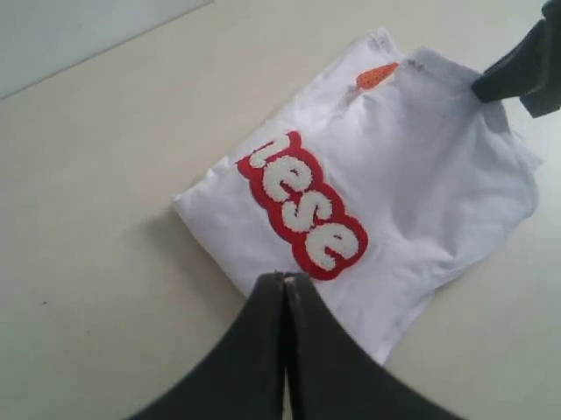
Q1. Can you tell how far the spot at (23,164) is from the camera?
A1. 42.7 centimeters.

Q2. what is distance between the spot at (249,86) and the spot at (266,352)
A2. 43.1 centimeters.

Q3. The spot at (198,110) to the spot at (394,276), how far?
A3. 26.2 centimeters.

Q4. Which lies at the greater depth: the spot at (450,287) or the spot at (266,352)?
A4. The spot at (450,287).

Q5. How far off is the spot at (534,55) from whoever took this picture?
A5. 33.6 centimeters.

